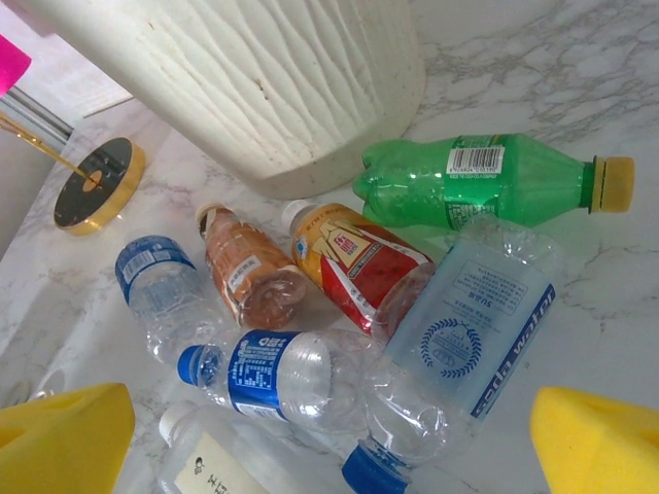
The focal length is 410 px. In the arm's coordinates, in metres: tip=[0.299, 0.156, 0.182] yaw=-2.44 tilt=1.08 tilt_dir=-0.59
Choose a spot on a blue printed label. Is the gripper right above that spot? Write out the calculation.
Blue printed label: at (259, 350)
Where the gripper would land: (475, 467)
Gap right in the picture: about -0.106 m
Gap up in the picture: about 0.063 m
Picture right, in the arm's axes = (cos(yaw), sin(yaw)) = (cos(-2.44), sin(-2.44)) = (-0.764, -0.645)
Picture up, in the arm's axes = (-sin(yaw), cos(yaw)) = (0.645, -0.764)
Move = gap right * picture right + gap up * picture up = -0.106 * (-0.764, -0.645) + 0.063 * (0.645, -0.764) = (0.122, 0.020) m
New position = tip + move = (0.299, 0.156) + (0.122, 0.020) = (0.421, 0.176) m
Length of the move = sqrt(0.122^2 + 0.020^2) = 0.124 m
Lined up (within 0.02 m)? 0.124 >= 0.02, so no
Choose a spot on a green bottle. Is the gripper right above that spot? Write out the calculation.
Green bottle: at (436, 184)
Where the gripper would land: (475, 467)
Gap right in the picture: about 0.016 m (measured in the arm's xy plane; from this camera angle, the point appears left of the landing spot)
Gap up in the picture: about 0.148 m
Picture right, in the arm's axes = (cos(yaw), sin(yaw)) = (cos(-2.44), sin(-2.44)) = (-0.764, -0.645)
Picture up, in the arm's axes = (-sin(yaw), cos(yaw)) = (0.645, -0.764)
Move = gap right * picture right + gap up * picture up = 0.016 * (-0.764, -0.645) + 0.148 * (0.645, -0.764) = (0.083, -0.123) m
New position = tip + move = (0.299, 0.156) + (0.083, -0.123) = (0.382, 0.033) m
Length of the move = sqrt(0.083^2 + (-0.123)^2) = 0.148 m
Lined up (within 0.02 m)? 0.148 >= 0.02, so no
